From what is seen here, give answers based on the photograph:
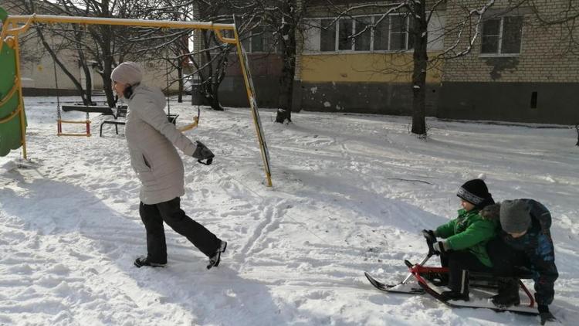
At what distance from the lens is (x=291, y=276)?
352cm

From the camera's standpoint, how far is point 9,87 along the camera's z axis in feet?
21.5

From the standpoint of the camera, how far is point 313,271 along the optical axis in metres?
3.61

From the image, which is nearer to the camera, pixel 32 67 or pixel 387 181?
pixel 387 181

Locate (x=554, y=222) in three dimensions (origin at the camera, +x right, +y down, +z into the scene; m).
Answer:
(3.10, 0.70, 4.82)

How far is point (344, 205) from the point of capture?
5.34 meters

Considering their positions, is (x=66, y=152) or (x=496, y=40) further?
(x=496, y=40)

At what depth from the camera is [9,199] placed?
17.5ft

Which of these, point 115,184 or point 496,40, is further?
point 496,40

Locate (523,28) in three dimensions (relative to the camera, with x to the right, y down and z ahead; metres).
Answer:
(7.69, -4.41, 13.59)

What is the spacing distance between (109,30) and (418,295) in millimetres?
13055

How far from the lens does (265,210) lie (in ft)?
16.9

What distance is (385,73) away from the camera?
47.6 ft

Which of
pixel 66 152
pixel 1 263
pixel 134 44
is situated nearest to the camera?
pixel 1 263

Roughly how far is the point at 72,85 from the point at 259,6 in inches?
1063

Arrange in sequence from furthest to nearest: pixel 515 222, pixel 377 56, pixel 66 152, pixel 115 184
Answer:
pixel 377 56 → pixel 66 152 → pixel 115 184 → pixel 515 222

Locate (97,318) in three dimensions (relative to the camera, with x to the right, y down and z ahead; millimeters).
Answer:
(-1324, 1073, 2850)

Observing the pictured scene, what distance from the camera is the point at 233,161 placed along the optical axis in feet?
24.5

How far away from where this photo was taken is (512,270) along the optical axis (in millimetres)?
2932

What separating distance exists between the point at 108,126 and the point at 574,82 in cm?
1447

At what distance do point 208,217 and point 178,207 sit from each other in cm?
155

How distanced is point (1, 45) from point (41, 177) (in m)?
2.02

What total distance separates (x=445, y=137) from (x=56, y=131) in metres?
10.4
